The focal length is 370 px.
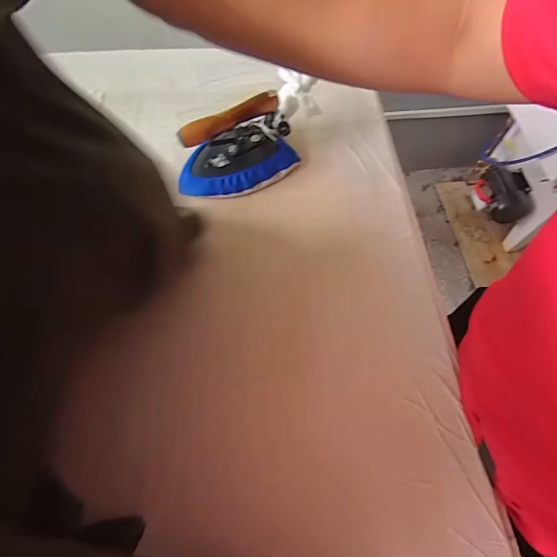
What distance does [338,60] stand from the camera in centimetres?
31.2

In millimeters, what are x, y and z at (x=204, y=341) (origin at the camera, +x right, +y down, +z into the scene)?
(-108, 91, 546)

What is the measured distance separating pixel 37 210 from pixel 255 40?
25.3cm

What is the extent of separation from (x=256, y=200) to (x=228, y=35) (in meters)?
0.313

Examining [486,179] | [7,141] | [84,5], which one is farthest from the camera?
[486,179]

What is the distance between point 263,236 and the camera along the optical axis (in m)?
0.587

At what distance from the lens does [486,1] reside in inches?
10.75

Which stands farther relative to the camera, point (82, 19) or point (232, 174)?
point (82, 19)

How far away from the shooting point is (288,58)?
32.2 cm

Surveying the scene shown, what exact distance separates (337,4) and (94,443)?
0.520 m

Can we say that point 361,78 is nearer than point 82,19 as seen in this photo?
Yes

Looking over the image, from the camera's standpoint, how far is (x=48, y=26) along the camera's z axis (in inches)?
28.40

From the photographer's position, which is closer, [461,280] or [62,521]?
[62,521]

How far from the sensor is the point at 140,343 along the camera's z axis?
51.7cm

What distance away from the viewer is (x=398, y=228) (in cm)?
60.7

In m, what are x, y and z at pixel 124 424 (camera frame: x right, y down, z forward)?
(-0.195, 0.185, 0.481)

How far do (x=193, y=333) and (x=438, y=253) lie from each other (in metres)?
1.386

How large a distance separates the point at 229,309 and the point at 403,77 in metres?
0.382

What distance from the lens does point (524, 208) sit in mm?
1379

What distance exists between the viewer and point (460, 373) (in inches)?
18.85

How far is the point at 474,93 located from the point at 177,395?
1.607 feet

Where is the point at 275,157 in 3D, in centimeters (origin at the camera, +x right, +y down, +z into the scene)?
(-0.4, -21.2, 63.6)

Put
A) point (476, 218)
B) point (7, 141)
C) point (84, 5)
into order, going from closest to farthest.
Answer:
point (7, 141) < point (84, 5) < point (476, 218)
